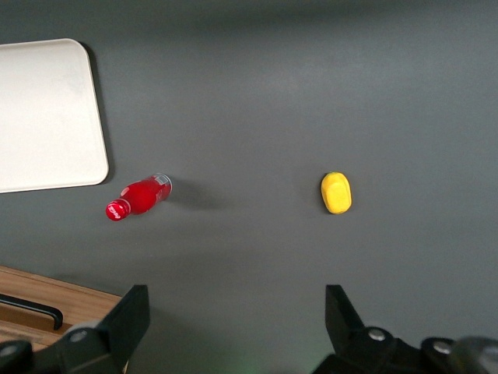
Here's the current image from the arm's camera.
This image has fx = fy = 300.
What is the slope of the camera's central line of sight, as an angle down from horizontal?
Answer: 79 degrees.
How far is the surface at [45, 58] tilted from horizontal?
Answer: 1 degree.
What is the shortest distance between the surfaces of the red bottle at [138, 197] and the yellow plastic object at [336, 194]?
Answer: 0.283 m.
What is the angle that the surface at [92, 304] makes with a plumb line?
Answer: 23 degrees.
